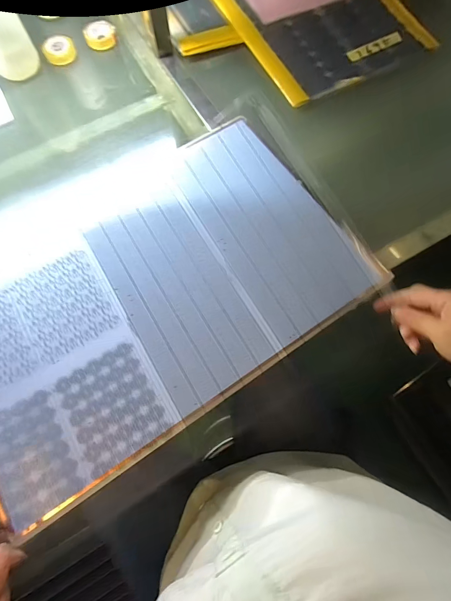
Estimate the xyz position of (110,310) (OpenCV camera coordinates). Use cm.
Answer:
(-14.5, 1.2, 39.0)

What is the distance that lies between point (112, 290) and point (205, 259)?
0.409ft

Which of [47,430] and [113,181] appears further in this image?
[113,181]

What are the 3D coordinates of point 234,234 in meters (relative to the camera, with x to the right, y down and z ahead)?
(0.012, -0.084, 0.399)

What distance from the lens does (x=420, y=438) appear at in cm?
86.1

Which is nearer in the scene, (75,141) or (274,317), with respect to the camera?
(274,317)

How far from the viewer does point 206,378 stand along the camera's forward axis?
362 millimetres

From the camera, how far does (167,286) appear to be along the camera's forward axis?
1.299 ft

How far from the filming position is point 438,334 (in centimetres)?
31.9

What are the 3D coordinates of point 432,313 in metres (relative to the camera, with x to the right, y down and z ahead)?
(0.230, 0.014, 0.345)

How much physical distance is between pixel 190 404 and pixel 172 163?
1.026 ft

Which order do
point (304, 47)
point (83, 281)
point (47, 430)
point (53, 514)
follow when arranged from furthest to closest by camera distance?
point (304, 47)
point (83, 281)
point (47, 430)
point (53, 514)

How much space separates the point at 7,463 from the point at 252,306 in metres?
0.315

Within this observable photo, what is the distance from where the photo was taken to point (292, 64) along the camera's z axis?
0.509 meters

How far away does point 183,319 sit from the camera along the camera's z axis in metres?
0.384

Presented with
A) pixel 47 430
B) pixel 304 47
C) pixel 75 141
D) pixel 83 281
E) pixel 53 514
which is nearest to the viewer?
pixel 53 514

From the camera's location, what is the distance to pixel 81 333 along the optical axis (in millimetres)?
382

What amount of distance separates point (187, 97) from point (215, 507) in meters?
0.588

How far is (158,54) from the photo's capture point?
20.67 inches

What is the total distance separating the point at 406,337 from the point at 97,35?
2.187 feet

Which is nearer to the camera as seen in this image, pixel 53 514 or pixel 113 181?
pixel 53 514

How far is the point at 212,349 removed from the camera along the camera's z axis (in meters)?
0.374

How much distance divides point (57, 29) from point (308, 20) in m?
0.469
